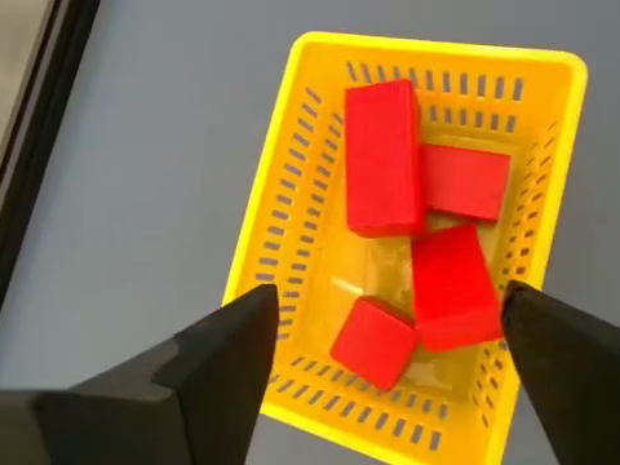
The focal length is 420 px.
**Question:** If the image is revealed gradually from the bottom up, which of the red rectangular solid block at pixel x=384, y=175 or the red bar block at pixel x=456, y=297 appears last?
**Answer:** The red rectangular solid block

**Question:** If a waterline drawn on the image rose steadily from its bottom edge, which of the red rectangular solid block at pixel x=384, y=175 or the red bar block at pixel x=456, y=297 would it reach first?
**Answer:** The red bar block

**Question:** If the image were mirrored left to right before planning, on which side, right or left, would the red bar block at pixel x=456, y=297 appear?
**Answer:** Left

